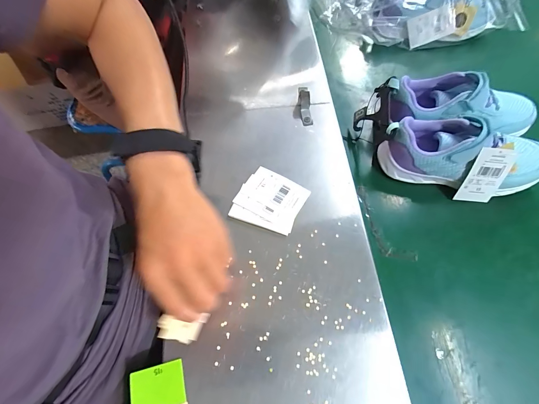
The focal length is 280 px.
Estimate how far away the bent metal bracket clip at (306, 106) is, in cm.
42.3
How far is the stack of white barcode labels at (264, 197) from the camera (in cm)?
35.6
